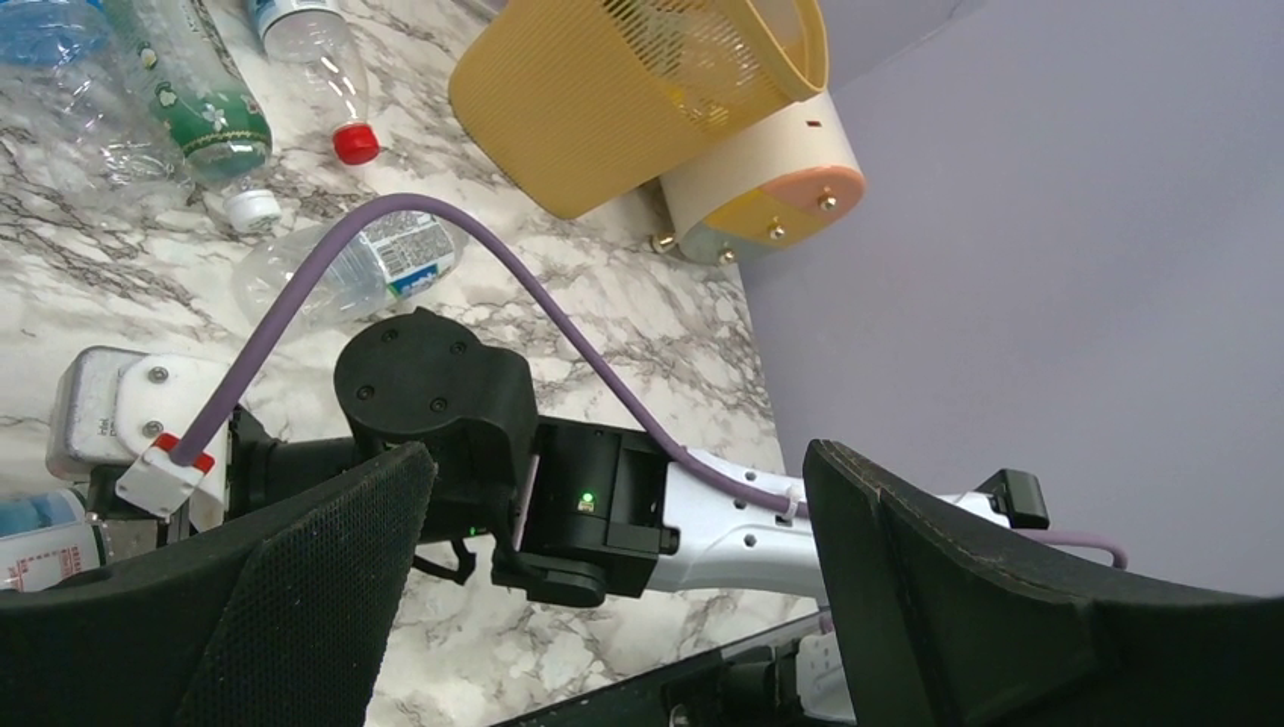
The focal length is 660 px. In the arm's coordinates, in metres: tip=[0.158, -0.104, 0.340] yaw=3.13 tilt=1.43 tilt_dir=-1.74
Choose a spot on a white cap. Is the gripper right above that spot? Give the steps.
White cap: pixel (252, 208)
Where the gripper would land: (165, 606)
Offset right in the image ~ -0.032 m (measured in the arm's xy plane; from this camera angle, the point appears right of the landing spot)
Offset up in the image ~ 0.232 m
Image right, in the arm's axes = (cos(yaw), sin(yaw)) = (cos(3.13), sin(3.13)) = (-1.000, 0.012)
Image up, in the arm's axes = (-sin(yaw), cos(yaw)) = (-0.012, -1.000)
Move = offset right * image right + offset up * image up = -0.032 * (-1.000, 0.012) + 0.232 * (-0.012, -1.000) = (0.029, -0.232) m
New position = tip + move = (0.158, -0.104) + (0.029, -0.232) = (0.187, -0.336) m
Length of the move = sqrt(0.029**2 + (-0.232)**2) = 0.234 m
Lined up (within 0.02 m)? 0.234 >= 0.02, so no
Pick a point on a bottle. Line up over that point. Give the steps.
Bottle: pixel (185, 76)
Where the gripper would land: (165, 606)
Offset right in the image ~ -0.089 m (measured in the arm's xy plane; from this camera angle, the point appears right of the landing spot)
Offset up in the image ~ 0.288 m
Image right, in the arm's axes = (cos(yaw), sin(yaw)) = (cos(3.13), sin(3.13)) = (-1.000, 0.012)
Image up, in the arm's axes = (-sin(yaw), cos(yaw)) = (-0.012, -1.000)
Move = offset right * image right + offset up * image up = -0.089 * (-1.000, 0.012) + 0.288 * (-0.012, -1.000) = (0.086, -0.289) m
New position = tip + move = (0.158, -0.104) + (0.086, -0.289) = (0.244, -0.393) m
Length of the move = sqrt(0.086**2 + (-0.289)**2) = 0.302 m
Lined up before moving (within 0.02 m)? 0.302 >= 0.02, so no
